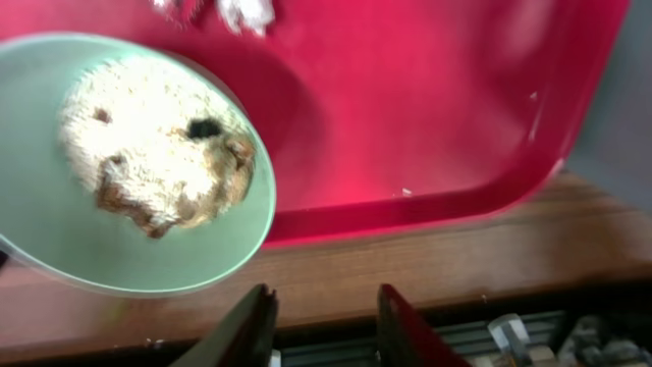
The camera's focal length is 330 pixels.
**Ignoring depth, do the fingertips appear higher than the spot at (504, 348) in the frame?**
Yes

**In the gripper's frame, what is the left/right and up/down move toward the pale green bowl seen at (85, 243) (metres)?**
Left 0.122 m / down 0.028 m

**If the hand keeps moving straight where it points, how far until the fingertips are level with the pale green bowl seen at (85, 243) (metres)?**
About 0.065 m

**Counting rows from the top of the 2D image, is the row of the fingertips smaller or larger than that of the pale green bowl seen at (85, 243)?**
Larger

